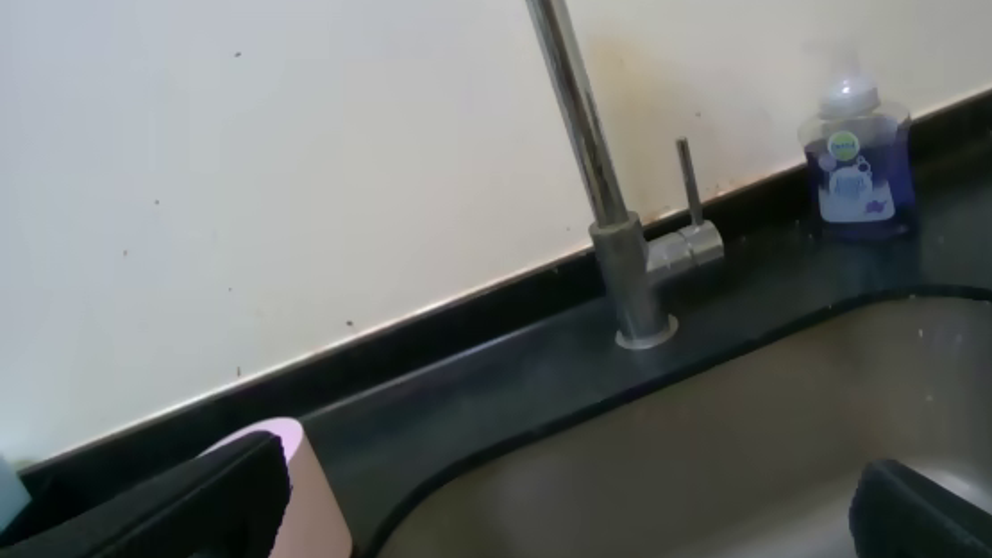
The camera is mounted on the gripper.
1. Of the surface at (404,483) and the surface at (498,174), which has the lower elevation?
The surface at (404,483).
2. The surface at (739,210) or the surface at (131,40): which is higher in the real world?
The surface at (131,40).
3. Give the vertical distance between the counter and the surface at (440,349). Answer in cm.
About 1.6 centimetres.
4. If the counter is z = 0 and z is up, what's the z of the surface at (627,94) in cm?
About 16.1 centimetres.
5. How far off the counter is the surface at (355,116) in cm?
About 21.9 centimetres.
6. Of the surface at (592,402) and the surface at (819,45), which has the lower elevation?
The surface at (592,402).
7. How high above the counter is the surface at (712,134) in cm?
About 10.2 centimetres.
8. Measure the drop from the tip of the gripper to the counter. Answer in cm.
About 17.6 centimetres.
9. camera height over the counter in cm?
About 24.5 centimetres.
